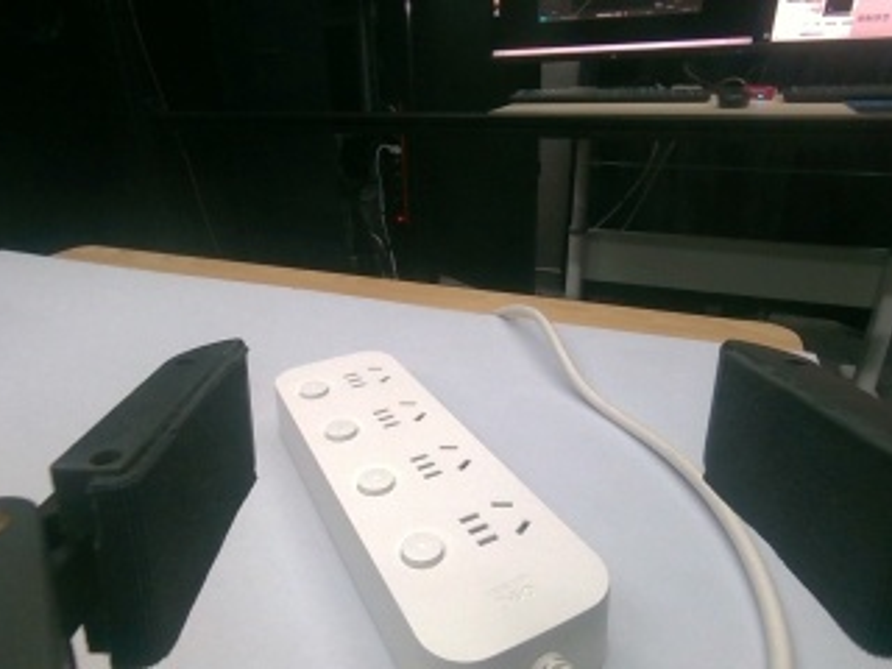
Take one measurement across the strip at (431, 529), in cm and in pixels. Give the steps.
Physical size: about 7.6 cm
Endpoints: (363, 600), (499, 460)
Size in pixels = sqrt((499 - 363)^2 + (600 - 460)^2) = 195 px
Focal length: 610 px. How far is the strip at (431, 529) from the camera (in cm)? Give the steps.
Depth = focal length * physical size / size in pixels = 610 * 7.6 / 195 = 23.8 cm
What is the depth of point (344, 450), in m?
0.264
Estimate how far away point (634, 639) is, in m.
0.207
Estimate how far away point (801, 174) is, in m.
1.805
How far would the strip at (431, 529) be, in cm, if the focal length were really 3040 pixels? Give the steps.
Depth = focal length * physical size / size in pixels = 3040 * 7.6 / 195 = 118.5 cm
